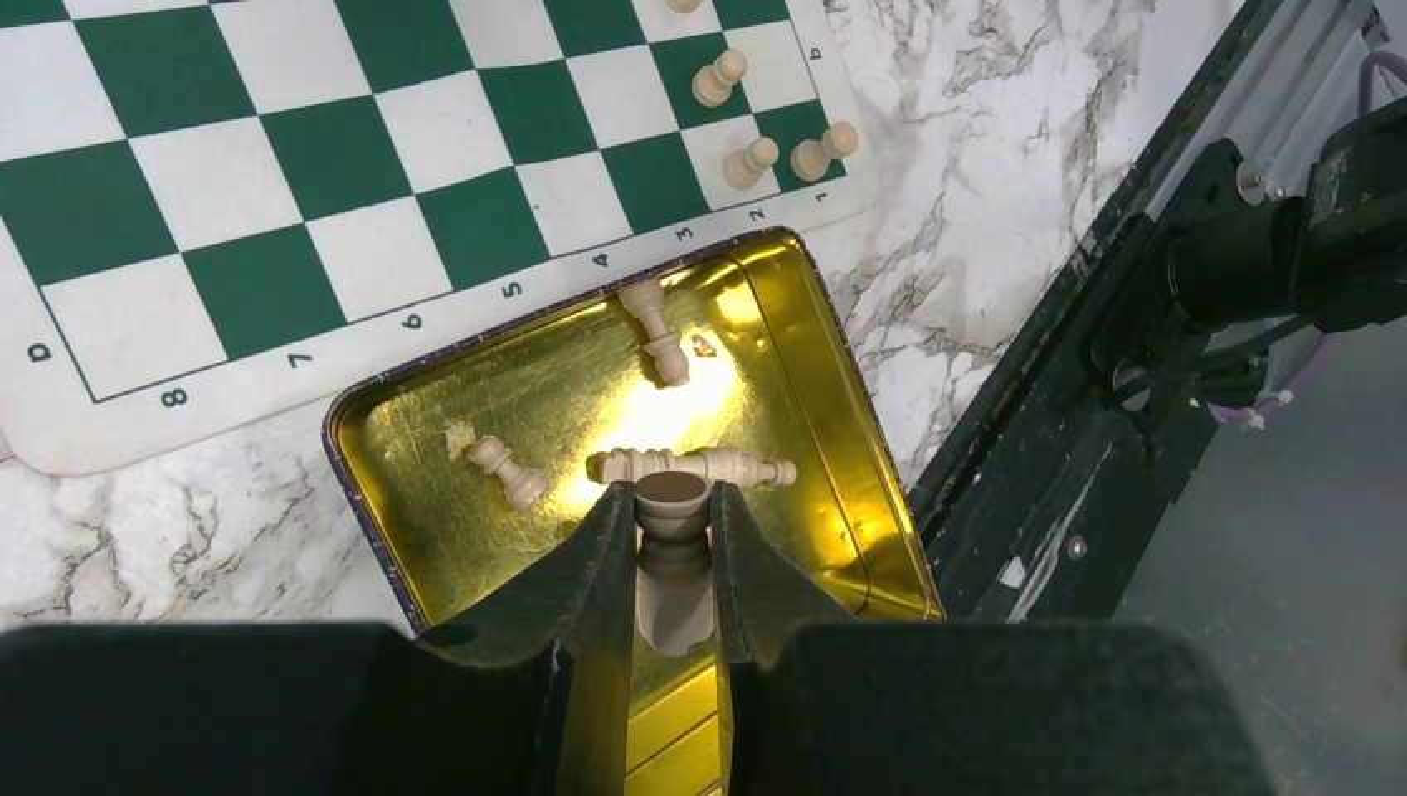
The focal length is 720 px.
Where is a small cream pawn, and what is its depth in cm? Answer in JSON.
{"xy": [837, 145], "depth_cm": 29.5}
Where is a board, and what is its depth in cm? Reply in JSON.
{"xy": [319, 181], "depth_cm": 24.2}
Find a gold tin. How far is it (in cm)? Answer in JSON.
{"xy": [540, 382], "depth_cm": 26.8}
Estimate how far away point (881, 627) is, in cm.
3.4
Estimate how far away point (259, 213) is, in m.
0.234
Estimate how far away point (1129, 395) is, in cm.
39.6
